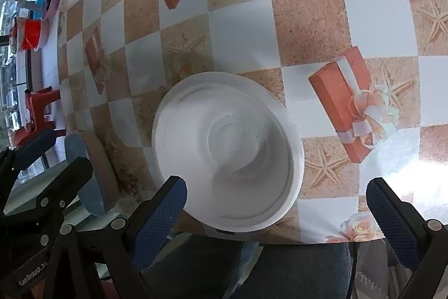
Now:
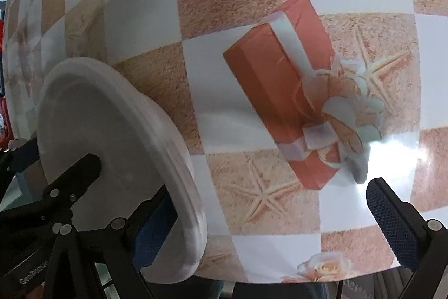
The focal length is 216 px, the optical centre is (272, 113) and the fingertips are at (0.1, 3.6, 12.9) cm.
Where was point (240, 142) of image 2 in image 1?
[314, 131]
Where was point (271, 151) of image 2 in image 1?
[333, 137]
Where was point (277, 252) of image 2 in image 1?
[327, 213]
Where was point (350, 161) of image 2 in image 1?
[378, 145]
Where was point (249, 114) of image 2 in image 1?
[322, 114]
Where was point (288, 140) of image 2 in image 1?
[343, 130]
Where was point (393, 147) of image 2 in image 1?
[404, 137]
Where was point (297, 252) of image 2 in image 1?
[341, 212]
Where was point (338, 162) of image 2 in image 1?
[372, 145]
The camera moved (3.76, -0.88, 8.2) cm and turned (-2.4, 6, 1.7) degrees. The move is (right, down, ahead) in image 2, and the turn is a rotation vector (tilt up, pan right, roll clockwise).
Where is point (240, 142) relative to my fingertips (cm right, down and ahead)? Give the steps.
Same point in image 1: (314, 131)
Lens distortion: small
Corrected for the turn = (314, 131) rotated by (2.4, -6, -1.7) degrees = (291, 121)
Shift in x = 291 - 240 = 51 px
Pixels from centre = 291 - 272 = 19 px
Depth = (focal length × move right - pixels from centre × move ahead) / shift = (216 × 3.76 - 19 × 8.2) / 51 = (812.16 - 155.8) / 51 = 656.36 / 51 = 12.9 cm
Right of the camera = (x - centre x) × depth / focal length = (240 - 272) × 12.9 / 216 = -1.9 cm
Down from the camera = (y - centre y) × depth / focal length = (142 - 113) × 12.9 / 216 = 1.7 cm
Offset = (right, down, depth) - fingertips = (-1.9, 1.7, 12.9) - (0.1, 3.6, 12.9) = (-2.0, -1.9, 0.0) cm
Is that point where the fingertips would close? no
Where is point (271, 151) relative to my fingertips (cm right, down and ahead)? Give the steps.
Same point in image 1: (333, 137)
Lens distortion: small
Corrected for the turn = (333, 137) rotated by (2.4, -6, -1.7) degrees = (310, 126)
Shift in x = 310 - 271 = 39 px
Pixels from centre = 310 - 272 = 38 px
Depth = (focal length × move right - pixels from centre × move ahead) / shift = (216 × 3.76 - 38 × 8.2) / 39 = (812.16 - 311.6) / 39 = 500.56 / 39 = 12.8 cm
Right of the camera = (x - centre x) × depth / focal length = (271 - 272) × 12.8 / 216 = -0.1 cm
Down from the camera = (y - centre y) × depth / focal length = (151 - 113) × 12.8 / 216 = 2.3 cm
Offset = (right, down, depth) - fingertips = (-0.1, 2.3, 12.8) - (0.1, 3.6, 12.9) = (-0.2, -1.3, -0.1) cm
Is that point where the fingertips would close? maybe
